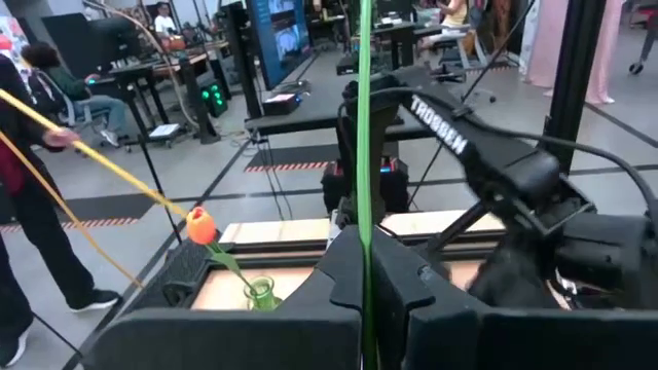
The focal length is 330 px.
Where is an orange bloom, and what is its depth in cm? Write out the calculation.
Position in the image: (202, 230)
Opposite edges: (198, 206), (204, 244)
Size in pixels = √((204 − 198)² + (244 − 206)²) = 38 px
Actual size ≈ 4.7 cm
Distance from the camera = focal length × actual size ÷ size in pixels = 330 × 4.7 ÷ 38 = 40.8 cm
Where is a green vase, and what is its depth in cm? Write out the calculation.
Position in the image: (263, 301)
Opposite edges: (248, 299), (273, 291)
Size in pixels = √((273 − 248)² + (299 − 291)²) = 26 px
Actual size ≈ 4.2 cm
Distance from the camera = focal length × actual size ÷ size in pixels = 330 × 4.2 ÷ 26 = 53.3 cm
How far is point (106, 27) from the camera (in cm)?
359.2
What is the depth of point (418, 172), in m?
2.737
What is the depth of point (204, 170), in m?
3.412
